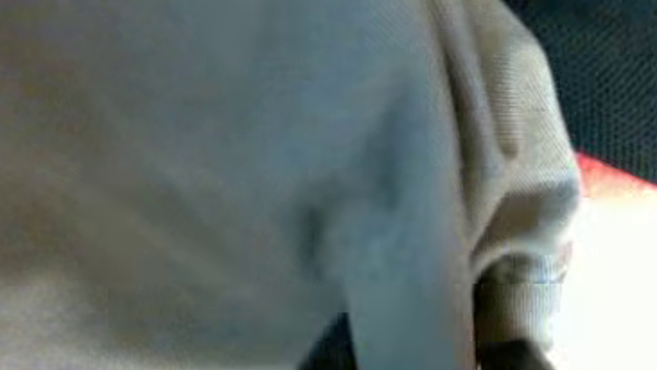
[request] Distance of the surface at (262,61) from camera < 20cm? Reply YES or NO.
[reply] YES
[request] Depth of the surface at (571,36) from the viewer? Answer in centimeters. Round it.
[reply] I'd say 8cm.
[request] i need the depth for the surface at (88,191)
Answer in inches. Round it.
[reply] Close to 4in.
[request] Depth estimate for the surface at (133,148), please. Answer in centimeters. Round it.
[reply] Looks like 10cm.
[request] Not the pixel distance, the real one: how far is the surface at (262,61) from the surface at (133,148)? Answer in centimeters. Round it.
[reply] Best guess: 3cm.
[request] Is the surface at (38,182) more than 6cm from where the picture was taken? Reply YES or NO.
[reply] YES
